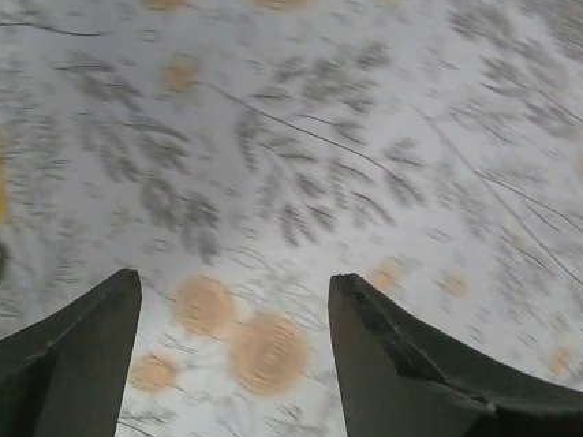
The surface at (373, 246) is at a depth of 10 inches.
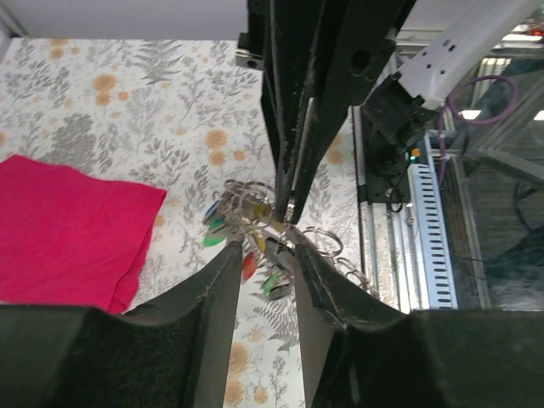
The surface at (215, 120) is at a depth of 24 inches.
